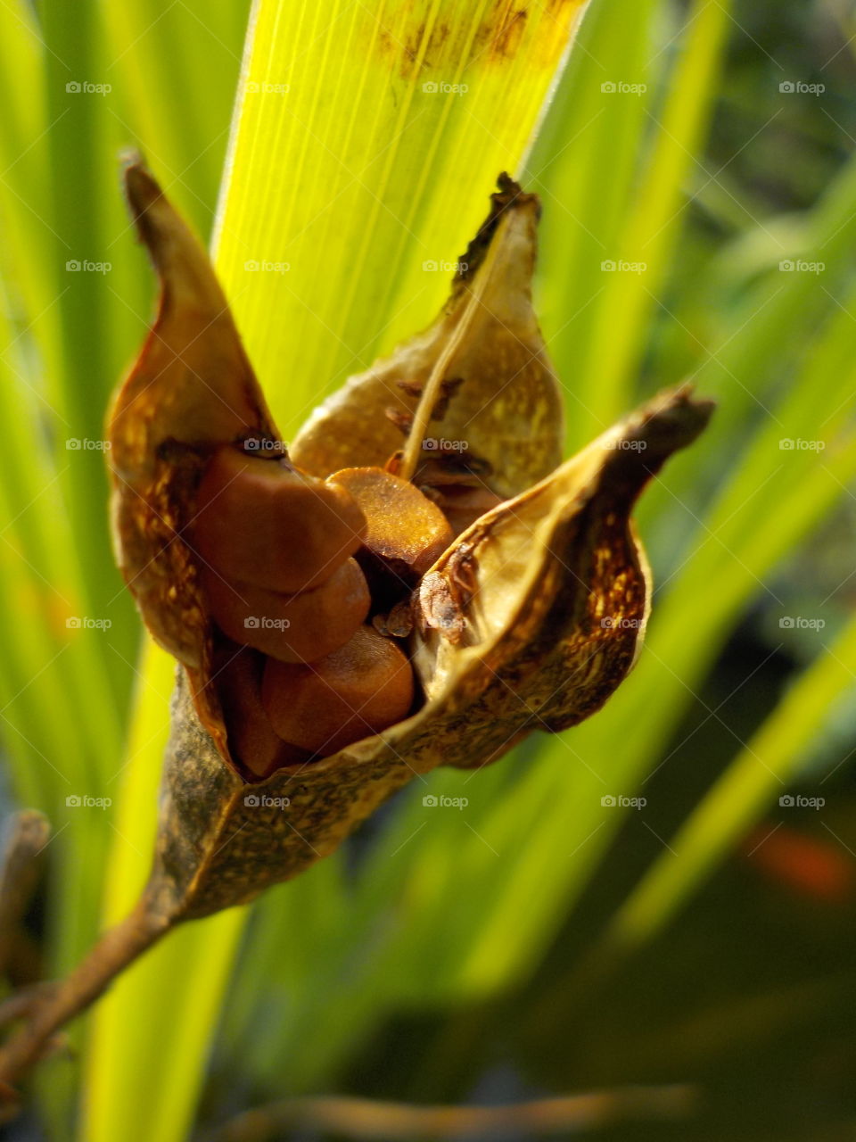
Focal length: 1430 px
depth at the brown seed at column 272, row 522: 3 inches.
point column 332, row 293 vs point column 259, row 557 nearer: Point column 259, row 557.
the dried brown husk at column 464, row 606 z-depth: 3 inches.
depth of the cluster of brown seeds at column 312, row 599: 3 inches.
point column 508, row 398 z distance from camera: 4 inches.
